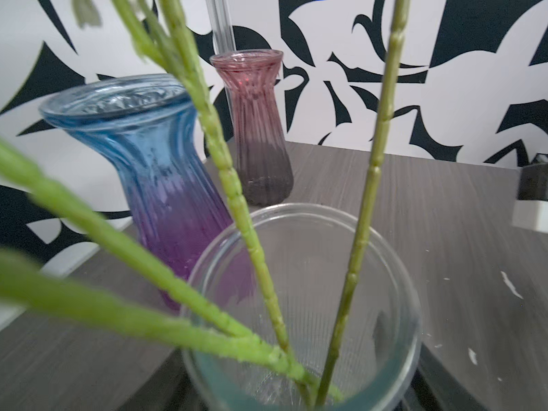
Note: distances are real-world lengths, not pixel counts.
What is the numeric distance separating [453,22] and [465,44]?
4.4 centimetres

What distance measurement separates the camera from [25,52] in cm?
31.0

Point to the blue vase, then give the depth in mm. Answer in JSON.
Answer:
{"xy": [159, 170], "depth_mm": 192}

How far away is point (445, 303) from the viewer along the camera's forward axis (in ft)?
0.82

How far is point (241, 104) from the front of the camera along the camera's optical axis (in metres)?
0.33

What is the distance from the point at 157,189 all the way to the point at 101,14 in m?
0.35

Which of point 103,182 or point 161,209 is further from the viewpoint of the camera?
point 103,182

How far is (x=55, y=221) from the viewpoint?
0.37 m

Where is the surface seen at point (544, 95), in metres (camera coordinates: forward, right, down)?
(0.377, 0.519, -0.196)

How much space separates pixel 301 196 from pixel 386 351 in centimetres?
35.8

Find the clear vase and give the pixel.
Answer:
(316, 256)

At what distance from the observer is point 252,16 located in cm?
52.6

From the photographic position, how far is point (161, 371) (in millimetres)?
69

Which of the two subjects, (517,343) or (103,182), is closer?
(517,343)

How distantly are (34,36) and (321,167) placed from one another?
0.46 meters

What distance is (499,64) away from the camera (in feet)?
1.25

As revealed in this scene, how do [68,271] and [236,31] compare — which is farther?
[236,31]

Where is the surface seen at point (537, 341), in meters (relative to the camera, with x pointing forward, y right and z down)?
(0.210, 0.268, 0.130)

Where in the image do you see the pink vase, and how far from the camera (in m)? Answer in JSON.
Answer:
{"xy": [259, 135], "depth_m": 0.345}

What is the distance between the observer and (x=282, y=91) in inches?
23.47
